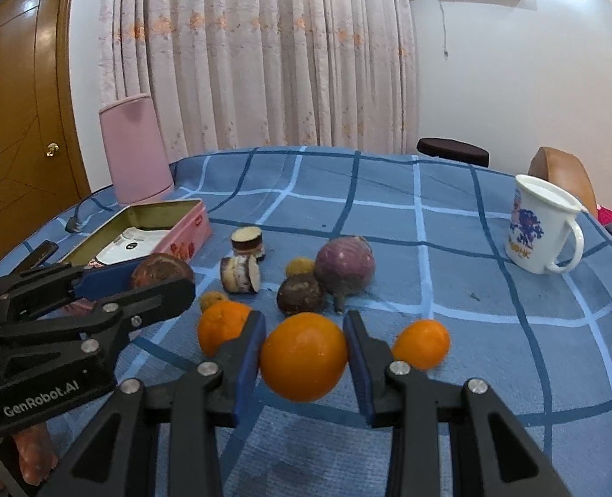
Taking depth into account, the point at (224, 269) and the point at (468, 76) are 260.4 centimetres apart.
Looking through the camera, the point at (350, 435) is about 12.4 centimetres away.
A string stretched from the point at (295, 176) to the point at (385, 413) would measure 42.6 centimetres.
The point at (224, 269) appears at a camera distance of 22.2 centimetres.
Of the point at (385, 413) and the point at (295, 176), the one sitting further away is the point at (295, 176).
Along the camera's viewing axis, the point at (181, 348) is 18.1 centimetres out.
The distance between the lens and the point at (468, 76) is 165.6 centimetres.
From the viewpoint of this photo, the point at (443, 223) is 32.4 centimetres away.
